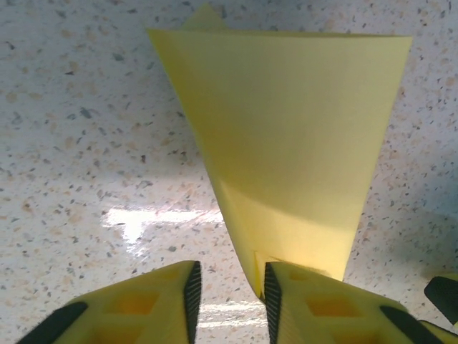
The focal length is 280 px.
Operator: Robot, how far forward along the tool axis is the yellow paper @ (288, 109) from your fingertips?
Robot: Still 36 millimetres.
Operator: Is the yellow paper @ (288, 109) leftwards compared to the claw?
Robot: No
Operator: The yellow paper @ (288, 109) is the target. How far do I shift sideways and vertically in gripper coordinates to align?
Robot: It's 20 millimetres right and 46 millimetres up.
